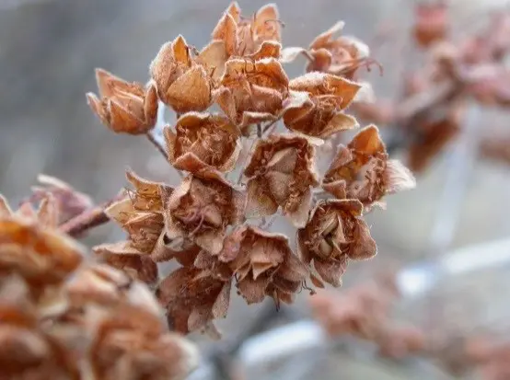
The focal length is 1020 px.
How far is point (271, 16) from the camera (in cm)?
10.5
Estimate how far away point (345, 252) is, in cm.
9.4
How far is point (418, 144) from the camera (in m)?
0.16
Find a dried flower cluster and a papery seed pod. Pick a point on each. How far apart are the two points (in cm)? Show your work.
Dried flower cluster: at (368, 318), depth ≈ 17.3 cm
Papery seed pod: at (282, 178), depth ≈ 9.1 cm
Gap in the image plane ≈ 2.8 cm
Depth gap = 17.3 - 9.1 = 8.2 cm
Total distance = √(gap in the image plane² + depth gap²) = √(2.8² + 8.2²) = 8.7 cm
